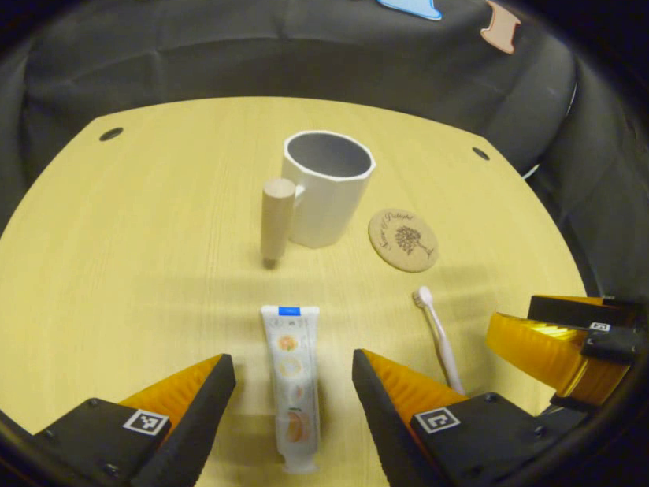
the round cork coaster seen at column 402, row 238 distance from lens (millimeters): 263
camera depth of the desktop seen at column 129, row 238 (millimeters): 197
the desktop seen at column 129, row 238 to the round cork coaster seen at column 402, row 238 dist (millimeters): 289
